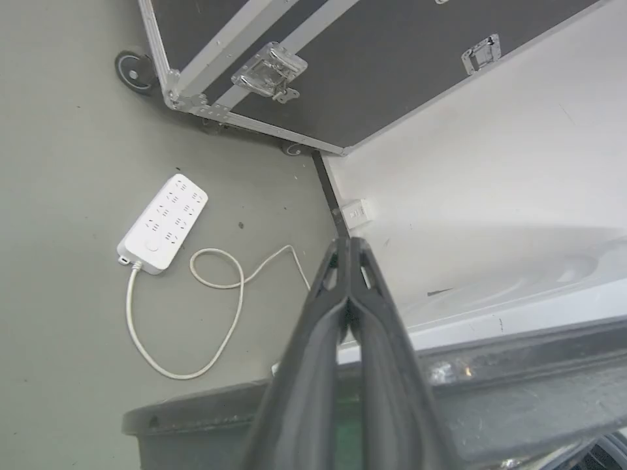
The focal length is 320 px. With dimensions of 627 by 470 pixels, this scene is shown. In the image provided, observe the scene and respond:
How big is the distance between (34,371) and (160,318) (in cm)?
19.9

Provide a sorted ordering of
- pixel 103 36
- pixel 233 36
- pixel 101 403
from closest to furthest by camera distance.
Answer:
pixel 101 403
pixel 233 36
pixel 103 36

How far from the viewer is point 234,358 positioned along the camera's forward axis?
2.410ft

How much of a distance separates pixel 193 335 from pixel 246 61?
61.9 cm

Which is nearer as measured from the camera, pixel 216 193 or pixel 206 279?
pixel 206 279

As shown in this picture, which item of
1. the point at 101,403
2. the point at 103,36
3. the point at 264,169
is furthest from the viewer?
the point at 264,169

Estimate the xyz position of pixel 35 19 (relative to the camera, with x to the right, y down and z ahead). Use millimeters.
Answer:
(-607, -471, 714)

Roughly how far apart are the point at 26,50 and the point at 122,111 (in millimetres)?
198

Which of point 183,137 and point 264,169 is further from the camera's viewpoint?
point 264,169

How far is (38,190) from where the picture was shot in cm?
59.9

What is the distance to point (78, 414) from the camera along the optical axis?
513 millimetres

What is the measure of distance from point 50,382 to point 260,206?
25.08 inches

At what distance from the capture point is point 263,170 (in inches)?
43.43

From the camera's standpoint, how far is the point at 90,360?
21.82 inches

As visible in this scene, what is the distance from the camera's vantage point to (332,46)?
0.754m

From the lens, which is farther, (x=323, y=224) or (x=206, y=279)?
(x=323, y=224)

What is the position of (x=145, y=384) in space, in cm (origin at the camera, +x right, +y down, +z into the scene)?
(-29.4, 26.3, 59.6)

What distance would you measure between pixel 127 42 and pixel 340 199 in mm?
857

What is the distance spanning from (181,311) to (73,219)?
0.855 ft

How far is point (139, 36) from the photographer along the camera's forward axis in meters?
0.917

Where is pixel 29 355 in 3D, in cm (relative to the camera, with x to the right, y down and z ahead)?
(-41.5, 17.7, 50.2)

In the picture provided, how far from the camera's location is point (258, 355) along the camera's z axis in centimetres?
78.6

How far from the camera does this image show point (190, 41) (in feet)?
2.475
